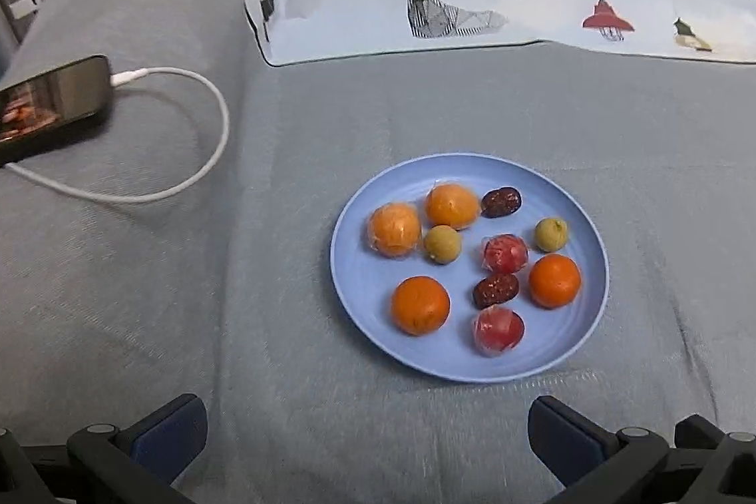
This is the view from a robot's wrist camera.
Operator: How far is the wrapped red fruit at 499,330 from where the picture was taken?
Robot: Approximately 30.4 centimeters.
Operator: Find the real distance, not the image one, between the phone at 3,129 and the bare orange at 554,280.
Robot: Approximately 37.0 centimeters.
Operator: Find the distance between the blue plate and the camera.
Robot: Approximately 34.4 centimeters.
